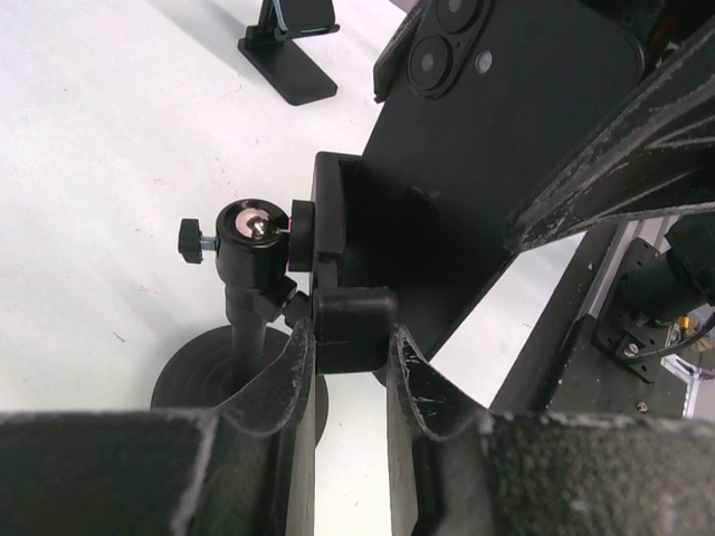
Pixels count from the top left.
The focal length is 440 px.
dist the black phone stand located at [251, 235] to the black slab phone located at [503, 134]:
9.6 cm
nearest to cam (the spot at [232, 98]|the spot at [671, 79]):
The spot at [671, 79]
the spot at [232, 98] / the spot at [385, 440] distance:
37.1 cm
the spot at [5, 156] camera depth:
34.2 cm
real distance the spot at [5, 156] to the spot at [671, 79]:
43.1 cm
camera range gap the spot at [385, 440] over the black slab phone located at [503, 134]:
19.3 cm
